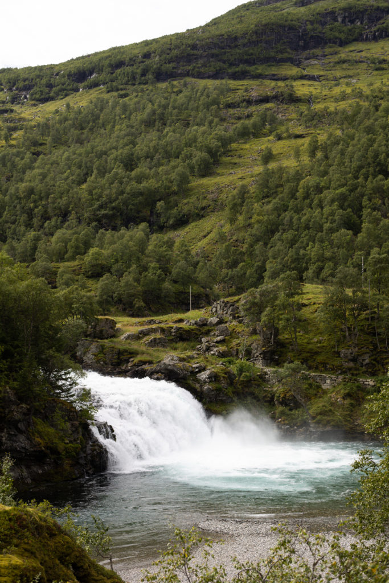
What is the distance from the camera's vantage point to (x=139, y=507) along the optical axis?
115 feet

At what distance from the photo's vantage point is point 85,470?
45.0 metres

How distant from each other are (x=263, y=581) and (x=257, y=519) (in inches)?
829

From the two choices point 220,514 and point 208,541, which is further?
point 220,514

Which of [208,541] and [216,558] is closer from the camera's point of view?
[208,541]

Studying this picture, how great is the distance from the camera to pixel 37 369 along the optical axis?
4350 cm

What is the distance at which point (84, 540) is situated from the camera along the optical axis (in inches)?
678

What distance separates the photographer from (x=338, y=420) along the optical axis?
65.2 m

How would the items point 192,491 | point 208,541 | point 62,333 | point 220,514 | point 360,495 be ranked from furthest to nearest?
1. point 62,333
2. point 192,491
3. point 220,514
4. point 360,495
5. point 208,541

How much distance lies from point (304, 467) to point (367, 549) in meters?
35.3

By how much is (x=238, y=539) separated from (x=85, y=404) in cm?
2540

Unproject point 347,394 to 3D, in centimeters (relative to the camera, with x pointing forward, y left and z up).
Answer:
(6788, -2284, -1541)

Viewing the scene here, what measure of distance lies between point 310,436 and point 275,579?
5700 cm

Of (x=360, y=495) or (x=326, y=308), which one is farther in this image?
(x=326, y=308)

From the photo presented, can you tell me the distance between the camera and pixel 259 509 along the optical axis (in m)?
33.5

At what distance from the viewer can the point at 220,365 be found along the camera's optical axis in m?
73.2

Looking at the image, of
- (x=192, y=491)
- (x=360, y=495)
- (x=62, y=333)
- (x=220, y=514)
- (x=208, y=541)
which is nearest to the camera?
(x=208, y=541)

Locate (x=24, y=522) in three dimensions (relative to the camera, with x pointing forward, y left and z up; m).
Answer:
(12.80, 4.77, -6.51)

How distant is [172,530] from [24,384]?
64.9 ft

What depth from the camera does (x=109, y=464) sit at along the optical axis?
47.9 meters

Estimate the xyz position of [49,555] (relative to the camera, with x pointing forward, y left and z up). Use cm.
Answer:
(1299, 414, -753)

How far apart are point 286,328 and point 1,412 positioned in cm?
4915

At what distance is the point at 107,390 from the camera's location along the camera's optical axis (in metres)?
58.3
